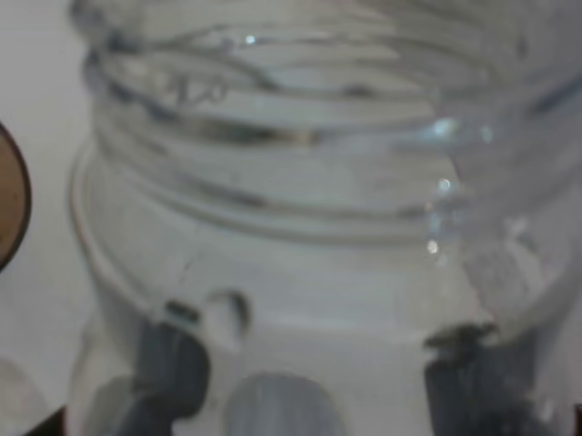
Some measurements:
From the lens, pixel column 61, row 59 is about 0.288 metres away.
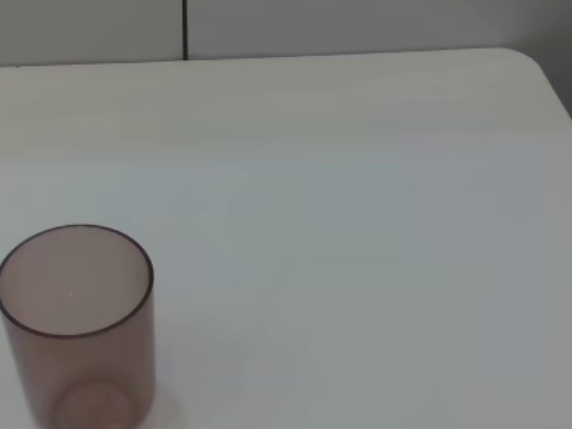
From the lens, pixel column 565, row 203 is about 0.593 metres away.
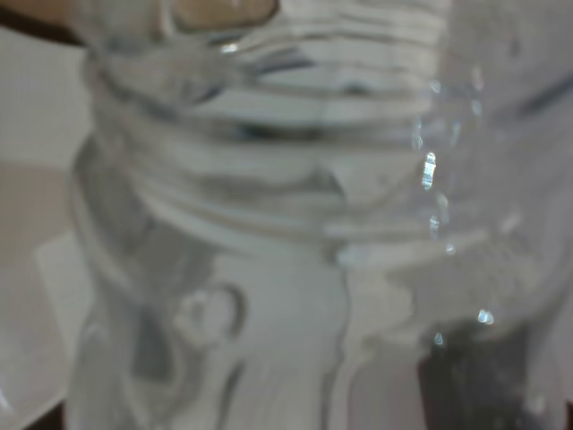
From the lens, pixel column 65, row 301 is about 0.217 metres away.
